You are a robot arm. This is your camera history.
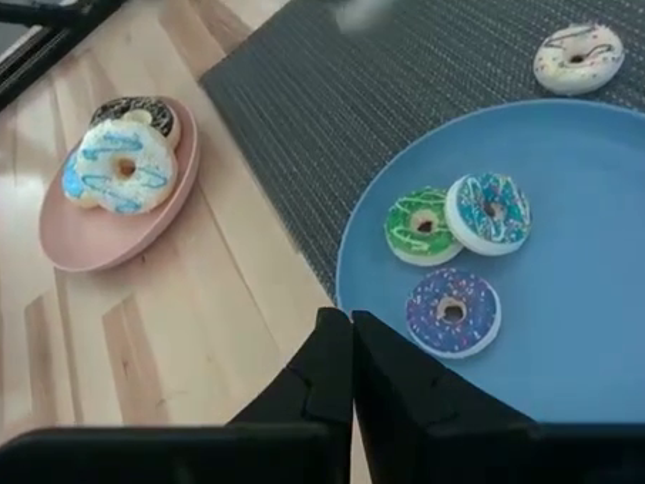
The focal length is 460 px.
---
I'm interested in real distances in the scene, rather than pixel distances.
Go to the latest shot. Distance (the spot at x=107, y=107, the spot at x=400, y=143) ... 27.8 cm.
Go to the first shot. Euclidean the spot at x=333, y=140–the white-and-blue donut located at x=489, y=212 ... 15.1 cm.
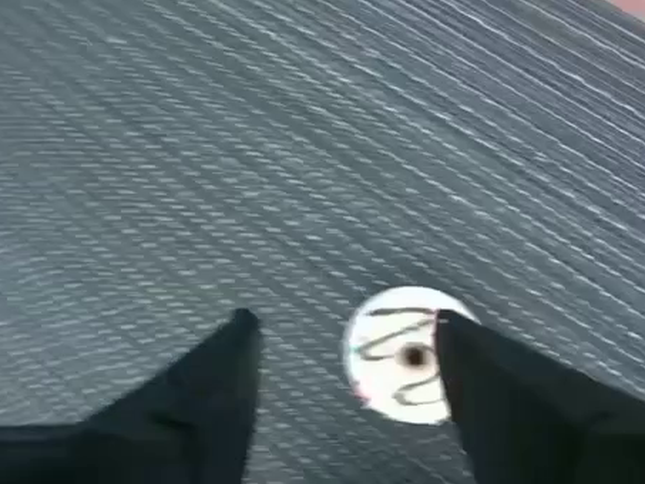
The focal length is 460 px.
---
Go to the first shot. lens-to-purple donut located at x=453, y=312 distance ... 24.9 cm.
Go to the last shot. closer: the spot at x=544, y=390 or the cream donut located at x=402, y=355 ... The spot at x=544, y=390.
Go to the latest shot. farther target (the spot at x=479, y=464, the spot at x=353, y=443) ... The spot at x=353, y=443.
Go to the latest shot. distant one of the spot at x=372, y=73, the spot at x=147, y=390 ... The spot at x=372, y=73.
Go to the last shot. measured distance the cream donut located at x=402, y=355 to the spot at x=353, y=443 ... 4.4 cm.
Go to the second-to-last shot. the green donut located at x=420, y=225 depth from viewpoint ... 27.2 cm.
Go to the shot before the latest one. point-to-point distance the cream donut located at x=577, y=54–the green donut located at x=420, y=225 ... 14.3 cm.
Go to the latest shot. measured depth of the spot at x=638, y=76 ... 16.2 cm.
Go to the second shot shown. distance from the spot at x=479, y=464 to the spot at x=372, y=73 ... 13.9 cm.
